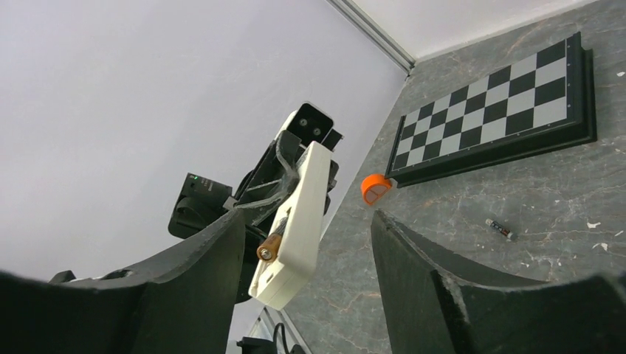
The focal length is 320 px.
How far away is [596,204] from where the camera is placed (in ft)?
1.106

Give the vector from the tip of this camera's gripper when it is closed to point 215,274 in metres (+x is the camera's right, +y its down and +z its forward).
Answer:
(-0.029, 0.014, -0.049)

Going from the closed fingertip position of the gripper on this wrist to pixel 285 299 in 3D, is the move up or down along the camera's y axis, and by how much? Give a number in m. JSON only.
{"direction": "down", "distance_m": 0.043}

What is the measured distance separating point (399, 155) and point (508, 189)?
218 millimetres

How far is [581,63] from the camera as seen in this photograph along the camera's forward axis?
15.68 inches

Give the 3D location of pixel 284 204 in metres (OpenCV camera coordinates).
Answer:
(-0.018, 0.018, 0.217)

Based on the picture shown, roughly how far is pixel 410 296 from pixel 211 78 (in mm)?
725

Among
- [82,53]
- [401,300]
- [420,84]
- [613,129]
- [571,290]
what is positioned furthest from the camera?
[420,84]

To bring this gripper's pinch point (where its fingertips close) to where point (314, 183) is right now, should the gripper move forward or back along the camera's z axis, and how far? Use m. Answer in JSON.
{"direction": "forward", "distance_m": 0.065}

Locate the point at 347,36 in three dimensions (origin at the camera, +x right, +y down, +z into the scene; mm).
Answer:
(94, -370, 830)

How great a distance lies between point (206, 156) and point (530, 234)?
2.042 feet

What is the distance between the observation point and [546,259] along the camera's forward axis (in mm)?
349

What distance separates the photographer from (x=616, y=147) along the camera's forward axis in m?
0.349

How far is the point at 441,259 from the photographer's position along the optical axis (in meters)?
0.086

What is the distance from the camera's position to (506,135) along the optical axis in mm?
430

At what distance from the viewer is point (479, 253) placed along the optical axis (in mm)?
417

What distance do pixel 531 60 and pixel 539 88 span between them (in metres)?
0.064

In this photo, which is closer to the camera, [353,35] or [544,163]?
[544,163]

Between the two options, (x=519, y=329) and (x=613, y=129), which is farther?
(x=613, y=129)

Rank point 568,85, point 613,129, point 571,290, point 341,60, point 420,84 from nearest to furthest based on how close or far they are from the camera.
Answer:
point 571,290
point 613,129
point 568,85
point 420,84
point 341,60

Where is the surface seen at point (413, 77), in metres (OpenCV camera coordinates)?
(0.257, -0.256, 0.804)

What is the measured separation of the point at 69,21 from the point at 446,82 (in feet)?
2.505

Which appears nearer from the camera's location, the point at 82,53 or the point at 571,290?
the point at 571,290

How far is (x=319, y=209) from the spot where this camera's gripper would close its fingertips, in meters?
0.043

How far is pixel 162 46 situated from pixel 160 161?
243 mm

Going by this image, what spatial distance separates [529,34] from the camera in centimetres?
54.6

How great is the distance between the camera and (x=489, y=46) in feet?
2.029
